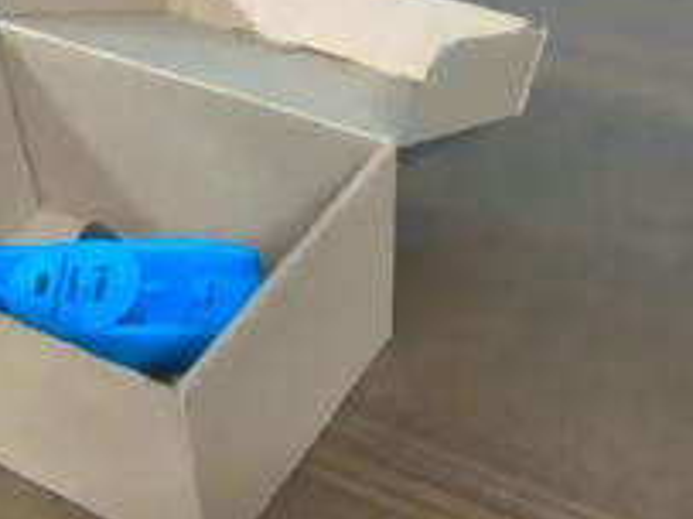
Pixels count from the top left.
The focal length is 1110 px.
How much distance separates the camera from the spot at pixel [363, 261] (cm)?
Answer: 41.4 cm
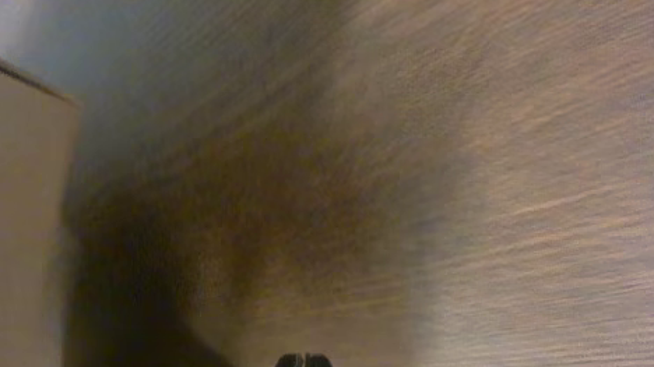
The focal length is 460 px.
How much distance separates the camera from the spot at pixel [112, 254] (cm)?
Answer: 23.3 cm
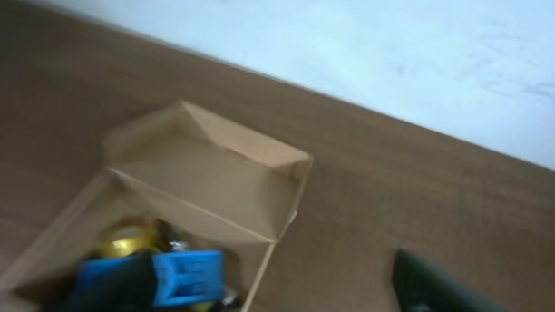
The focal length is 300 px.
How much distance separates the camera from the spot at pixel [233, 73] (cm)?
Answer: 57.6 cm
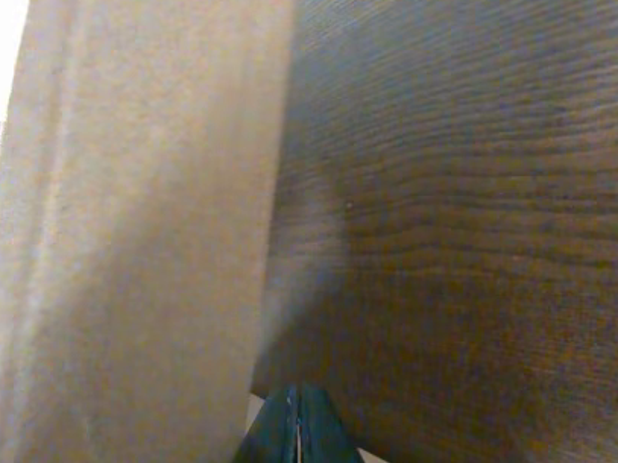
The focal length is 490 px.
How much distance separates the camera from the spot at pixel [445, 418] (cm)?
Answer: 17.1 cm
